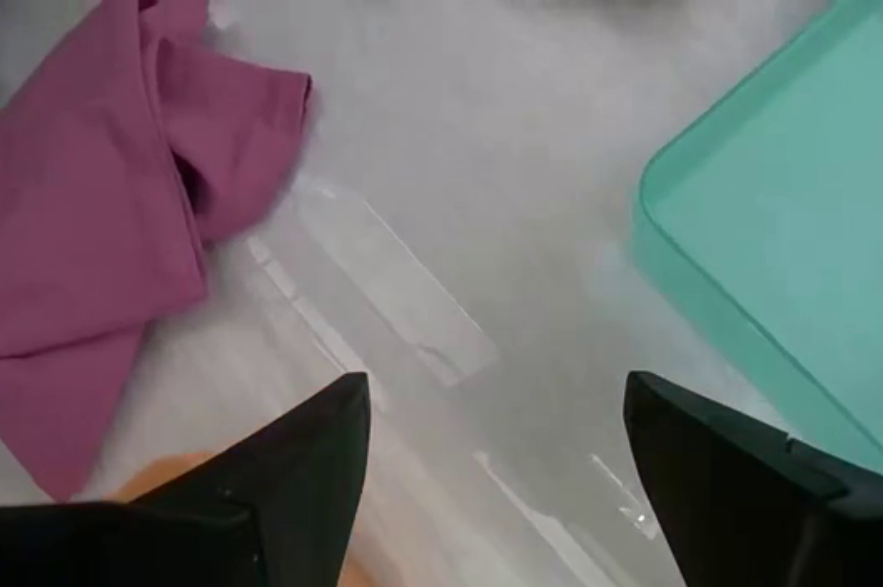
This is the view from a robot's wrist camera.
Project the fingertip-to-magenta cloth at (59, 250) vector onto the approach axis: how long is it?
I'd say 14.2 centimetres.
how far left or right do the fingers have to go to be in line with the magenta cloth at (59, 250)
18.9 centimetres left to line up with the magenta cloth at (59, 250).
